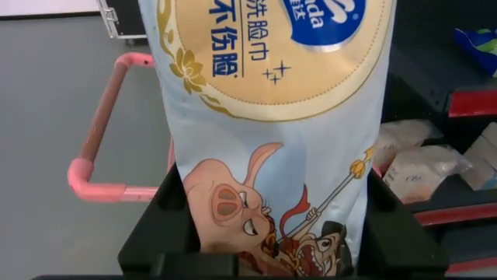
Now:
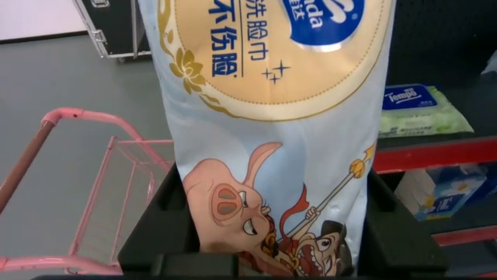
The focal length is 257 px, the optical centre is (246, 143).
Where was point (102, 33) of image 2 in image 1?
[114, 11]
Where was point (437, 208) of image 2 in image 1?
out of view
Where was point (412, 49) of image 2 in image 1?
out of view
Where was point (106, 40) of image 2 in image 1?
[118, 20]
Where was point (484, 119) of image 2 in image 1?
out of view
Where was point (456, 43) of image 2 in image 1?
out of view
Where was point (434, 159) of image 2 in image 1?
out of view
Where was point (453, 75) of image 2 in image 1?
out of view
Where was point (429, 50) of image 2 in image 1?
out of view
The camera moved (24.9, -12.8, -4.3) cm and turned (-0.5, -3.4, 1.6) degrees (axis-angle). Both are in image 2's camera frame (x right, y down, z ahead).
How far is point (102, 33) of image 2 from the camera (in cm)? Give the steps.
In image 1: (114, 11)
Lens distortion: small
Corrected for the turn = (114, 11) rotated by (0.5, 3.4, -1.6) degrees = (129, 15)
Disparity in x = 129 - 102 = 27 px
Pixels from centre = 129 - 246 = -117 px
Depth = (focal length × move right - pixels from centre × move ahead) / disparity = (257 × 24.9 - (-117) × (-4.3)) / 27 = (6399.3 - 503.1) / 27 = 5896.2 / 27 = 218.4 cm
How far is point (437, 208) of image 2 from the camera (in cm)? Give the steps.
In image 1: out of view, so can't triangulate
Depth ≈ 71.6 cm
